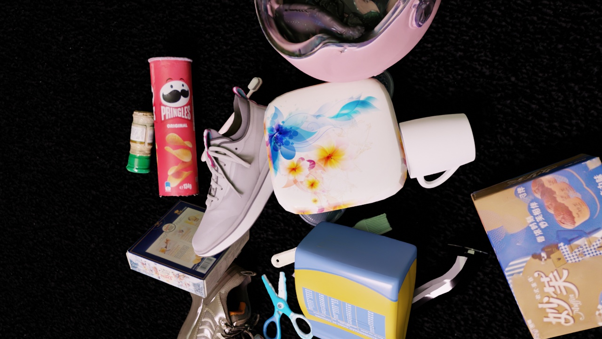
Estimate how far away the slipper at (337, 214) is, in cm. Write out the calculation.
Edges: (392, 75), (312, 225)
Actual size across the view ~ 25.1 cm
Apparent size = sqrt((392 - 312)**2 + (225 - 75)**2) = 170 px
Focal length ~ 430 px
Distance from the camera = focal length * actual size / apparent size = 430 * 25.1 / 170 = 63.5 cm
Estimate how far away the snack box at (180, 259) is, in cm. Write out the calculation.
Edges: (147, 231), (225, 271)
Actual size across the view ~ 14.5 cm
Apparent size = sqrt((225 - 147)**2 + (271 - 231)**2) = 88 px
Distance from the camera = focal length * actual size / apparent size = 430 * 14.5 / 88 = 70.9 cm
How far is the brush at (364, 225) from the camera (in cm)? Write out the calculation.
Edges: (271, 259), (388, 221)
Actual size across the view ~ 20.3 cm
Apparent size = sqrt((388 - 271)**2 + (259 - 221)**2) = 123 px
Distance from the camera = focal length * actual size / apparent size = 430 * 20.3 / 123 = 71.0 cm
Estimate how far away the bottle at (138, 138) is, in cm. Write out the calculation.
Edges: (145, 111), (137, 173)
Actual size across the view ~ 11.4 cm
Apparent size = sqrt((145 - 137)**2 + (173 - 111)**2) = 63 px
Distance from the camera = focal length * actual size / apparent size = 430 * 11.4 / 63 = 77.8 cm
